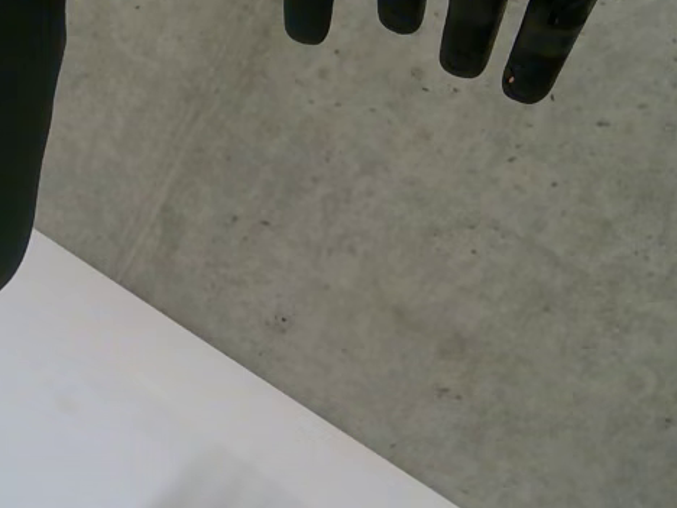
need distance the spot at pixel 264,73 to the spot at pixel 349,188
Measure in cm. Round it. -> Close to 17 cm.
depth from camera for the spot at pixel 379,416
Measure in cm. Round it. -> 69 cm or so.
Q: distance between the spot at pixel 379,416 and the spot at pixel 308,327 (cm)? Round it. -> Just about 13 cm.
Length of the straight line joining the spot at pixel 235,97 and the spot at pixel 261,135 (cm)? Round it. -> Roughly 6 cm in a straight line.
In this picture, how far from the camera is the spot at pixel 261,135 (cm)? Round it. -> Roughly 67 cm from the viewpoint.
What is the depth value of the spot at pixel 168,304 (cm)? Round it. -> It's 71 cm away.
